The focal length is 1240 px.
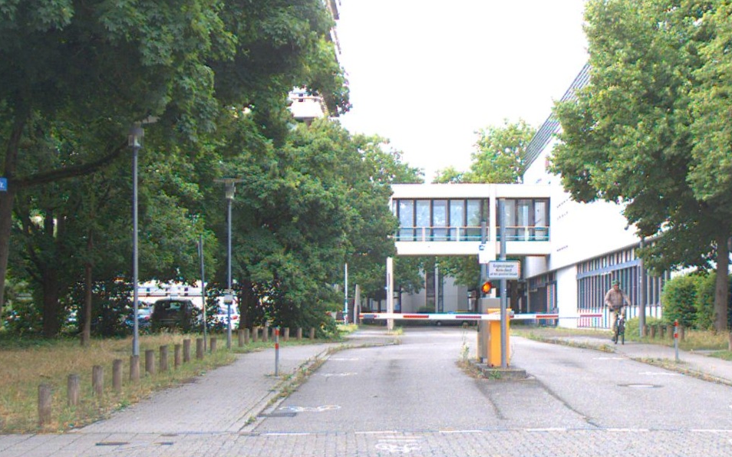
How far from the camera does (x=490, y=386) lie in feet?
67.2

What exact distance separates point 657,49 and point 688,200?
4743 mm

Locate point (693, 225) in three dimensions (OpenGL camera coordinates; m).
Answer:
(10.98, 0.08, -41.57)

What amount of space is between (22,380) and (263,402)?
488 centimetres

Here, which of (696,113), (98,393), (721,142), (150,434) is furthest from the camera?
(696,113)

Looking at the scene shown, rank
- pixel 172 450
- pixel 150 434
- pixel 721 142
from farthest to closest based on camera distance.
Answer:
pixel 721 142 → pixel 150 434 → pixel 172 450

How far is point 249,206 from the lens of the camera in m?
43.0

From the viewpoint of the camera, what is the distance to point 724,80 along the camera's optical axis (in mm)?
34799

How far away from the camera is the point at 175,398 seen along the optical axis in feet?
61.6

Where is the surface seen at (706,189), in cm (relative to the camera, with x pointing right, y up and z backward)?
(864, 94, -3153)

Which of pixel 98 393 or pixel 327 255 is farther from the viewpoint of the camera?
pixel 327 255

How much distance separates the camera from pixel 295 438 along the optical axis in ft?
46.1

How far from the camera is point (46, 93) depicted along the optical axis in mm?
21065

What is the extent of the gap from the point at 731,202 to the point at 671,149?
2.62m

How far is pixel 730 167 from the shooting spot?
30665 mm

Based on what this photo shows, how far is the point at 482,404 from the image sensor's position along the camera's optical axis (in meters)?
17.6

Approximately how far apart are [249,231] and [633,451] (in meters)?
31.4

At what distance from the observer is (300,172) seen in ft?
146

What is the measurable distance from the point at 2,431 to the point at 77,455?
2266 mm

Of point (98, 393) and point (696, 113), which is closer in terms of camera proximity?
point (98, 393)

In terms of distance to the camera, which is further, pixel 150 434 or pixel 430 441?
pixel 150 434

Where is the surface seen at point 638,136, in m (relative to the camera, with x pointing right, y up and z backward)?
(7.40, 2.36, -33.73)

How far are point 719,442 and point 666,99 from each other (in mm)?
22385
